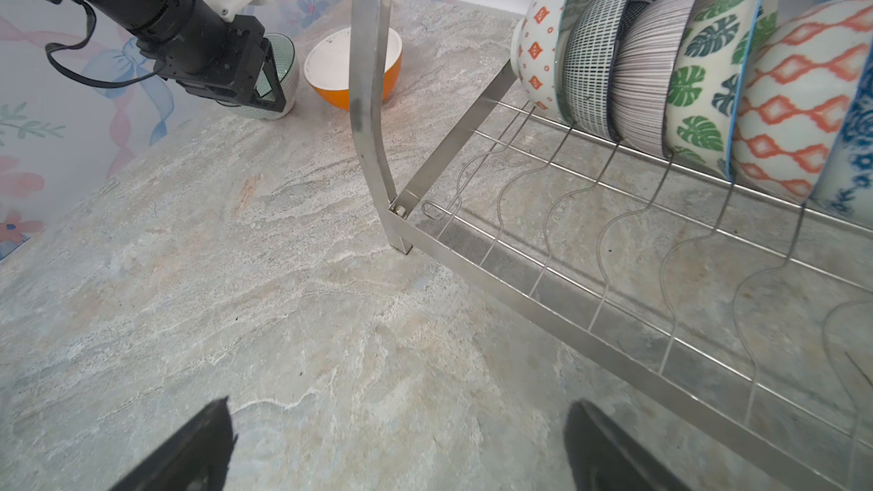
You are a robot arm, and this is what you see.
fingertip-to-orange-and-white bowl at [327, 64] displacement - Left: 3.3 inches / up: 2.0 inches / forward: 16.3 inches.
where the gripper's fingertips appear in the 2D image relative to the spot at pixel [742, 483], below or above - Above.
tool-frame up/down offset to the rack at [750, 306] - Down: 2.8 inches.
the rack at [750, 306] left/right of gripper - Right.
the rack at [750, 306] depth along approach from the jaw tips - 4.9 inches.
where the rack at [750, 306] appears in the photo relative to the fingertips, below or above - Above.
